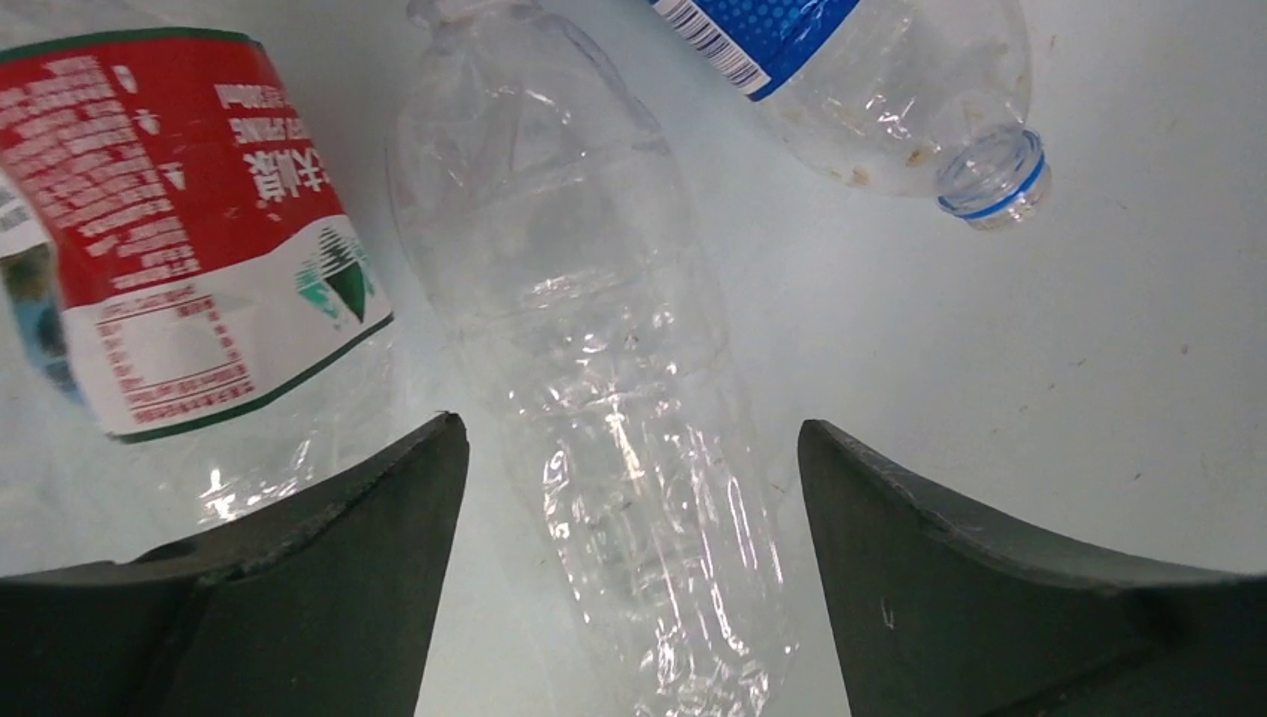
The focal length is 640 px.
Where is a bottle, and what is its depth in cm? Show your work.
Position in the image: (538, 193)
Opposite edges: (485, 404), (719, 295)
Size in the image = √((719 - 485)² + (404 - 295)²) = 258 px
Physical size ≈ 8.0 cm
Depth = focal length × physical size / size in the image = 640 × 8.0 / 258 = 19.8 cm
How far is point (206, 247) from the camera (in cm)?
11.2
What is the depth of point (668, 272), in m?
0.20
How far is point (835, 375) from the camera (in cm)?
22.3
